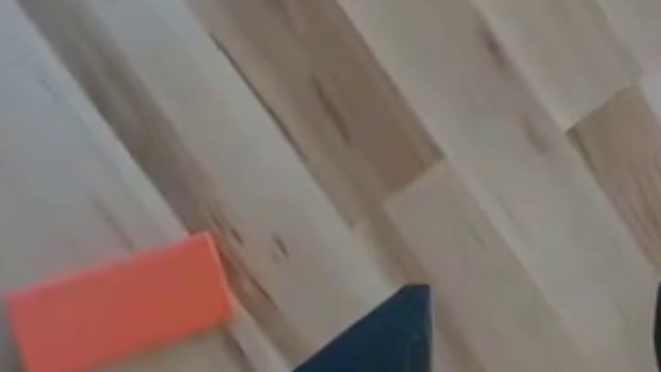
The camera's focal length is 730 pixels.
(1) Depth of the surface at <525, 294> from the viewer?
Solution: 26.6 cm
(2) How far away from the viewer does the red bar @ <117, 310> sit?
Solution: 24.2 cm
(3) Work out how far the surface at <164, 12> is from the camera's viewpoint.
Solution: 26.6 cm
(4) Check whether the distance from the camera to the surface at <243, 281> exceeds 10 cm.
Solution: Yes
